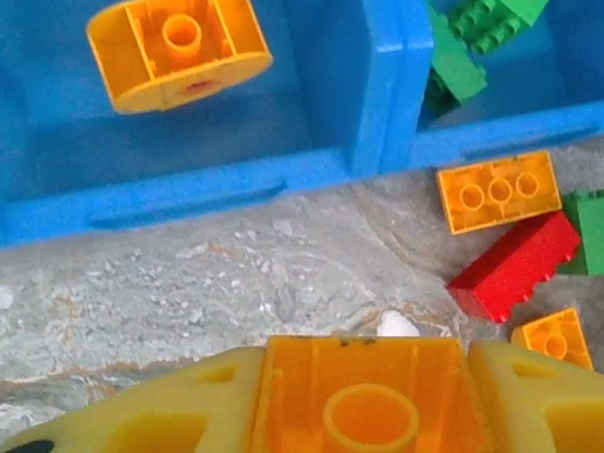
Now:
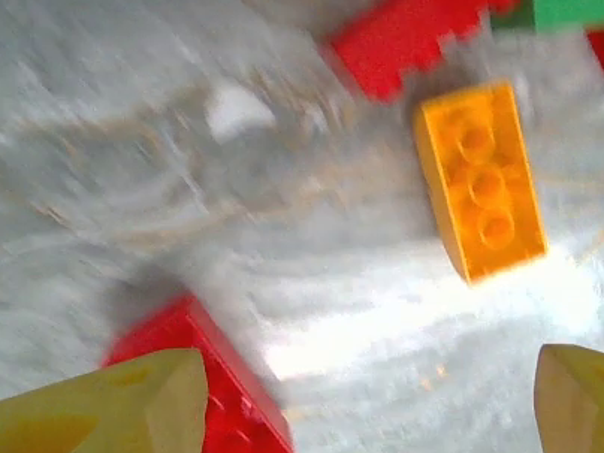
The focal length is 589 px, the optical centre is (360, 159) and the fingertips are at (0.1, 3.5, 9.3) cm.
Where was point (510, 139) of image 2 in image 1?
[576, 344]
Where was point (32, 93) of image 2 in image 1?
[267, 318]
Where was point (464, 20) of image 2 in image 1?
[546, 269]
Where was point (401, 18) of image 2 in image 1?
[510, 270]
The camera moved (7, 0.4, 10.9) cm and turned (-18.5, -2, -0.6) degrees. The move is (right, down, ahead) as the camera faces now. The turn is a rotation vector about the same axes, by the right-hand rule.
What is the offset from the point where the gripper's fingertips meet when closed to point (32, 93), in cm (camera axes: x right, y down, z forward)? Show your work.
Same point in image 1: (267, 318)
Lens distortion: small
Without the rotation = (267, 318) rotated by (18.5, 2, 0.6) degrees = (290, 123)
Parallax in x = 290 - 32 = 258 px
Pixels from centre = 290 - 360 = -70 px
Depth = (focal length × move right - pixels from centre × move ahead) / parallax = (589 × 7 - (-70) × 10.9) / 258 = (4123 - (-763)) / 258 = 4886 / 258 = 18.9 cm
Right of the camera = (x - centre x) × depth / focal length = (32 - 360) × 18.9 / 589 = -10.5 cm
Down from the camera = (y - centre y) × depth / focal length = (93 - 159) × 18.9 / 589 = -2.1 cm
Offset = (right, down, depth) - fingertips = (-10.5, -2.1, 18.9) - (0.1, 3.5, 9.3) = (-10.6, -5.6, 9.6) cm
Between the fingers? no
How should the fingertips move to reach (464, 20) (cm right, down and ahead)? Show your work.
Same point in image 1: (546, 269)
Lens distortion: small
Without the rotation = (546, 269) rotated by (18.5, 2, 0.6) degrees = (567, 79)
Parallax in x = 567 - 464 = 103 px
Pixels from centre = 567 - 360 = 207 px
Depth = (focal length × move right - pixels from centre × move ahead) / parallax = (589 × 7 - 207 × 10.9) / 103 = (4123 - 2256.3) / 103 = 1866.7 / 103 = 18.1 cm
Right of the camera = (x - centre x) × depth / focal length = (464 - 360) × 18.1 / 589 = 3.2 cm
Down from the camera = (y - centre y) × depth / focal length = (20 - 159) × 18.1 / 589 = -4.3 cm
Offset = (right, down, depth) - fingertips = (3.2, -4.3, 18.1) - (0.1, 3.5, 9.3) = (3.1, -7.8, 8.8) cm
Between the fingers? no
